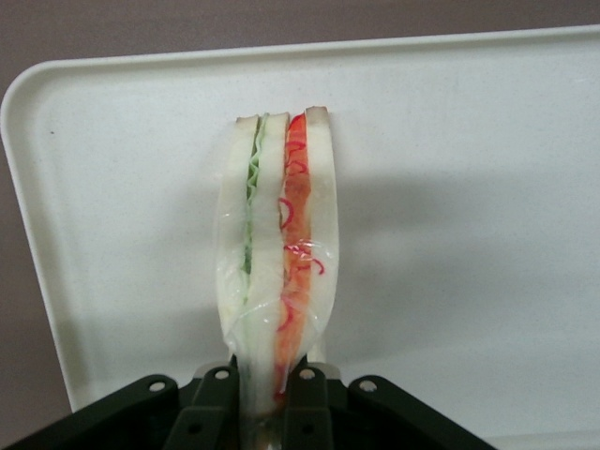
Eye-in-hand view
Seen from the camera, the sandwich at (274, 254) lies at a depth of 0.134 m.
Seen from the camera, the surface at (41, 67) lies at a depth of 0.180 m.
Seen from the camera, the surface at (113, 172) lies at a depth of 0.196 m.
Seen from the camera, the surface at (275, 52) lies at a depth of 0.181 m.
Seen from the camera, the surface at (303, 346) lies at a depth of 0.124 m.
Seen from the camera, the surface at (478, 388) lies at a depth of 0.234 m.
